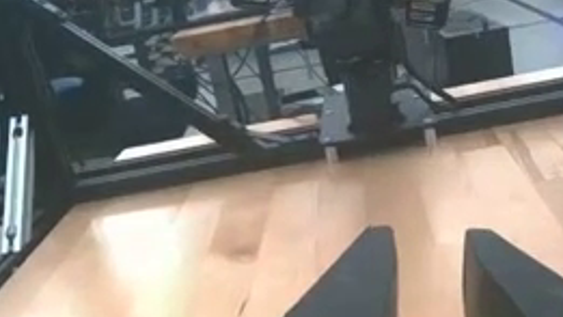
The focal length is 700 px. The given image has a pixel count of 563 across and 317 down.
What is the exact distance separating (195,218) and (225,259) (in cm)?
10.8

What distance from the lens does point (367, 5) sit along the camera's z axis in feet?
1.945

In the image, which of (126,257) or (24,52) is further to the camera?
(24,52)

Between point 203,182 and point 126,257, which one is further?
point 203,182

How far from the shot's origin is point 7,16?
75.1 cm

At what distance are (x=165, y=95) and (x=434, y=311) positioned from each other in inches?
16.77

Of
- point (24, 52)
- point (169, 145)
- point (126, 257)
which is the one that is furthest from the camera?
point (169, 145)

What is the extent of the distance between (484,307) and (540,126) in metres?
0.672

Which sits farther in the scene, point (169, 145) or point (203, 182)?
point (169, 145)

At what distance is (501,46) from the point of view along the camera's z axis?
2.560 metres

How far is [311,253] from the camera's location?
56.0cm

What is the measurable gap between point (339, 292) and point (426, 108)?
0.705 m

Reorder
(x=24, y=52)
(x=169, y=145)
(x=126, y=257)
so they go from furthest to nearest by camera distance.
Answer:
(x=169, y=145), (x=24, y=52), (x=126, y=257)

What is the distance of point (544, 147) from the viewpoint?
0.653 metres

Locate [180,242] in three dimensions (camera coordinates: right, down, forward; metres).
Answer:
(-0.087, 0.074, 0.640)

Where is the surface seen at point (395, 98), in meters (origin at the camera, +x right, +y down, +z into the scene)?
(0.131, -0.069, 0.785)

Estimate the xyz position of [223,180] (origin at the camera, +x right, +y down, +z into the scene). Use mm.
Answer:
(-60, 23, 773)

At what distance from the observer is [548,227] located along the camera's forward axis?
0.507 metres

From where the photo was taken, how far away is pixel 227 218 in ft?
2.199

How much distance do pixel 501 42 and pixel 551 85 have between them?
6.177 ft

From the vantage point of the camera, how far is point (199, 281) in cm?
55.7

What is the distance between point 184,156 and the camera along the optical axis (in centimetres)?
82.6

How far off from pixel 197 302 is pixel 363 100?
0.321 m
